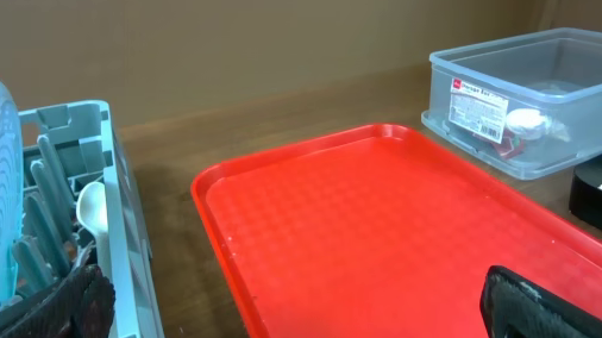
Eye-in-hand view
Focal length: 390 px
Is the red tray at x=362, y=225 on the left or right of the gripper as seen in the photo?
Right.
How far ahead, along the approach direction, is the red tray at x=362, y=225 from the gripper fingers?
23.0 cm.
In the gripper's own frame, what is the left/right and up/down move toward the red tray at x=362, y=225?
Right 6.1 cm, down 15.6 cm.
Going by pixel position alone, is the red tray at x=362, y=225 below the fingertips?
No.
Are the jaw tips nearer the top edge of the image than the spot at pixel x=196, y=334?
Yes.
